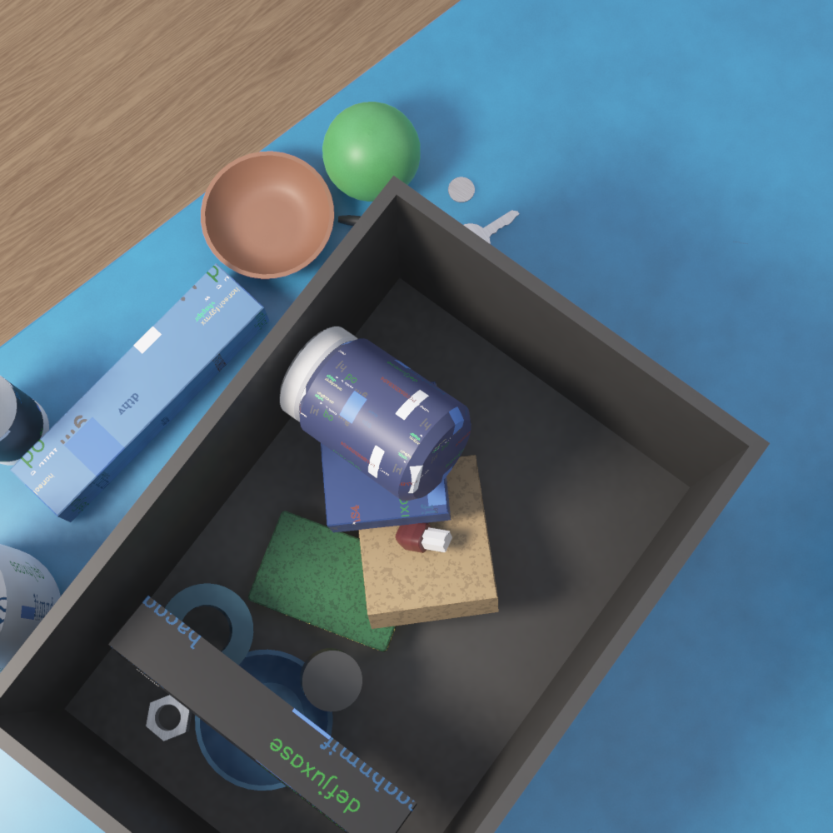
1. State how much farther from the camera the bowl @ (x=266, y=215) is than the surface at (x=632, y=618). [centimetres] Number only.
21.6
2. I want to know how far the surface at (x=507, y=329) is from the camera. [centimetres] Number only.
88.0
3. How long would a straight line from the coin @ (x=461, y=189) to the bowl @ (x=266, y=215) be, in centimetres? Number only.
13.7
4. What's the distance from my viewpoint to the coin @ (x=461, y=189), in centimetres? Number only.
96.3
5. How far does the camera sit from the box @ (x=431, y=572), in centimetres? Number only.
85.4
